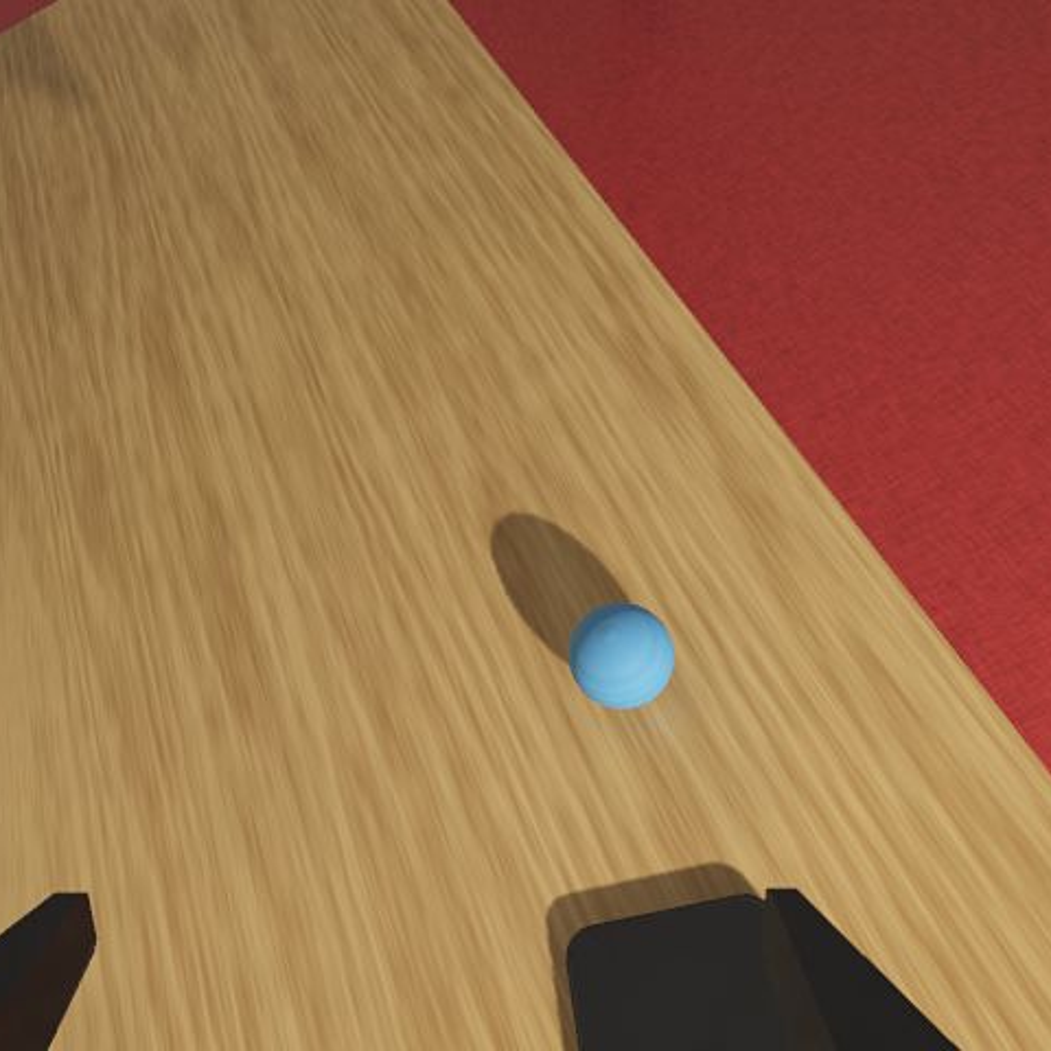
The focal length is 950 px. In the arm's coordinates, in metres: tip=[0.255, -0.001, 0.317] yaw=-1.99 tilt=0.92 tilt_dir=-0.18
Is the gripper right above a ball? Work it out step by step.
Ball: pixel (620, 655)
Where the gripper would land if it went straight down: (712, 1021)
Offset right in the image ≈ -0.016 m
Offset up in the image ≈ 0.115 m
Image right, in the arm's axes = (cos(yaw), sin(yaw)) = (cos(-1.99), sin(-1.99)) = (-0.407, -0.913)
Image up, in the arm's axes = (-sin(yaw), cos(yaw)) = (0.913, -0.407)
Move = offset right × image right + offset up × image up = -0.016 × (-0.407, -0.913) + 0.115 × (0.913, -0.407) = (0.112, -0.032) m
Target = tip + move = (0.255, -0.001) + (0.112, -0.032) = (0.367, -0.033) m
Length of the move = √(0.112² + (-0.032)²) = 0.116 m
Lined up (within 0.02 m)? 0.116 ≥ 0.02, so no
